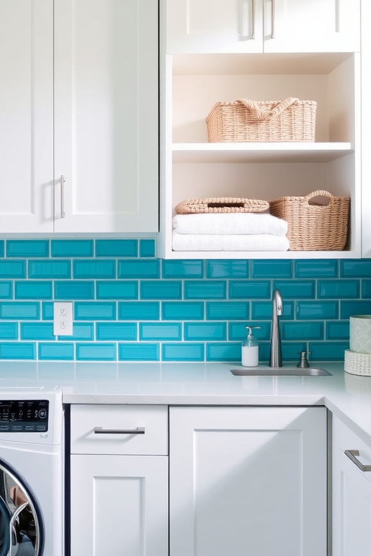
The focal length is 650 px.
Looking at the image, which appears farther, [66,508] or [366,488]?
[66,508]

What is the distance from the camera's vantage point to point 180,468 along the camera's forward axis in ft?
6.43

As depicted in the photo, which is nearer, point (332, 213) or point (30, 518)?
point (30, 518)

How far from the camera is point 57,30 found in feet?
7.12

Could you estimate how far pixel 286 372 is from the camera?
7.71ft

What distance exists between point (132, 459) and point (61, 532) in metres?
0.30

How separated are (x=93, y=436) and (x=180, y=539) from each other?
40 cm

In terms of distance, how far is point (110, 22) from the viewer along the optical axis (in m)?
2.18

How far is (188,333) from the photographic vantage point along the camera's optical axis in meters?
2.49

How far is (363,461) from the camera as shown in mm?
1642

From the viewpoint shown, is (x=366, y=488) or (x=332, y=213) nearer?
(x=366, y=488)

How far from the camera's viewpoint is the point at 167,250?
7.06 feet

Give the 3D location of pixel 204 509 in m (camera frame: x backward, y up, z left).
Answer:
(-1.96, -0.70, -0.06)

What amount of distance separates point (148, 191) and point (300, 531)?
1174mm

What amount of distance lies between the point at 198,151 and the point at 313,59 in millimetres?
498

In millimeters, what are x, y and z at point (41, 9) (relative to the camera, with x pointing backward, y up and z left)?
(-2170, 905, 486)

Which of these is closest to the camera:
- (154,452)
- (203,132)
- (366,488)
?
(366,488)

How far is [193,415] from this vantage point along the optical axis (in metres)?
1.96

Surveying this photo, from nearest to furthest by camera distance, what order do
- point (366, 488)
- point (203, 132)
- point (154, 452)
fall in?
point (366, 488), point (154, 452), point (203, 132)

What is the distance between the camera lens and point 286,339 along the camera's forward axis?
2515 millimetres

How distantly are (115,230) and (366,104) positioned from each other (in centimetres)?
92

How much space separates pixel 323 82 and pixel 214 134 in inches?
20.0

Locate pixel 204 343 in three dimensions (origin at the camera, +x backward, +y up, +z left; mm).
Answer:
(-2496, -251, -70)
